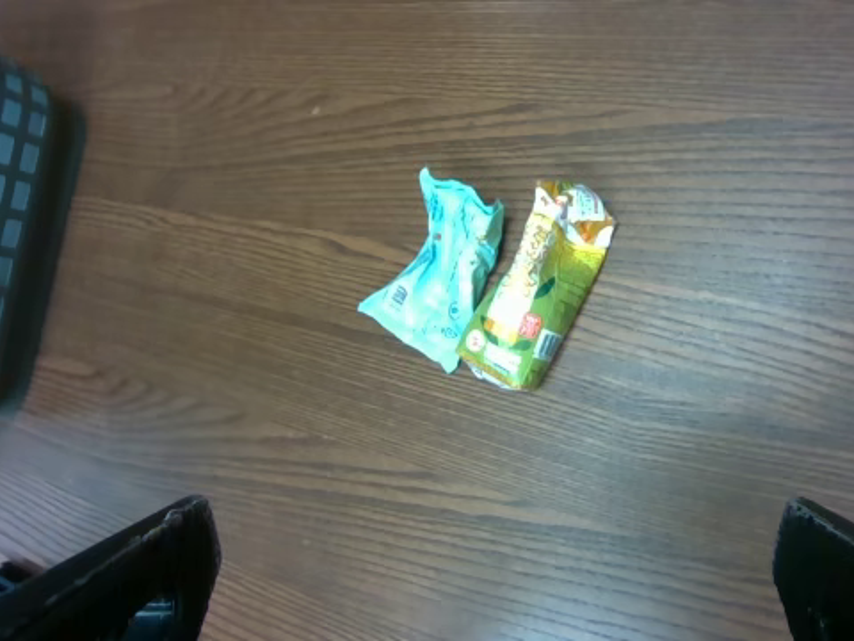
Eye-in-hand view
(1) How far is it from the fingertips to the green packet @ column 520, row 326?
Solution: roughly 0.275 m
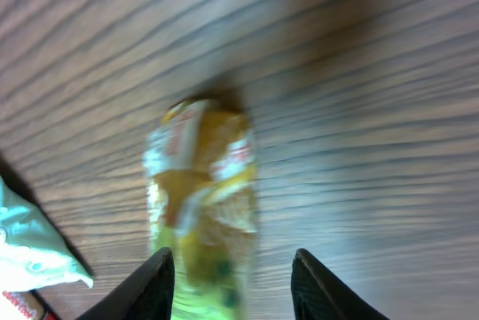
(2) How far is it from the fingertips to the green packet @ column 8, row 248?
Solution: roughly 0.156 m
